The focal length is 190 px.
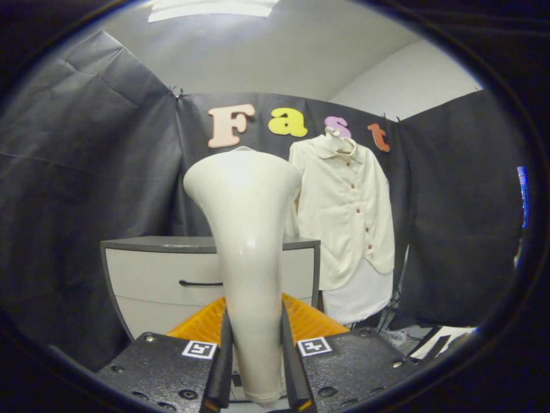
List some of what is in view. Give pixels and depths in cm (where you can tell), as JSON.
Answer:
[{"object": "cream garment steamer", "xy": [246, 229], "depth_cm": 10.6}, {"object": "hanger", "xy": [337, 135]}, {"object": "grey-and-white drawer cabinet", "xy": [161, 275], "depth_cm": 31.4}, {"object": "cream buttoned shirt", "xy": [345, 212], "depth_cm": 59.9}]

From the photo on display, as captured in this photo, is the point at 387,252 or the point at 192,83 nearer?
the point at 387,252

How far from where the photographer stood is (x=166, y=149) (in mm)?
715

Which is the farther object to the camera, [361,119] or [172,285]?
[361,119]

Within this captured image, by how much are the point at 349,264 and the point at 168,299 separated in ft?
1.719

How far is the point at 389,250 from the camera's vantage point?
1.963ft

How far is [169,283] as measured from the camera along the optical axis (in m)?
0.316

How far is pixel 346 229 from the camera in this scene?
0.584 metres

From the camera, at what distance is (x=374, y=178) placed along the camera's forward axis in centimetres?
67.6

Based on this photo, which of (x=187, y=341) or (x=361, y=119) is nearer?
(x=187, y=341)

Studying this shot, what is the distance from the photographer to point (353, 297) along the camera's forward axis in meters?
0.513

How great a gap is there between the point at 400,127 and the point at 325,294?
173.8cm

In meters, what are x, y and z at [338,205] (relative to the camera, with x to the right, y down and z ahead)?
(0.213, -0.005, 0.599)

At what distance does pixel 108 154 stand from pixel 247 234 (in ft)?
2.250

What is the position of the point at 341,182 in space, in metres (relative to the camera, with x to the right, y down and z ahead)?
(0.235, -0.096, 0.626)

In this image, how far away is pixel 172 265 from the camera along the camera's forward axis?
0.323m

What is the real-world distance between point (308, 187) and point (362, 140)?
0.902m

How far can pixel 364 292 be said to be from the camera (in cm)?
52.8
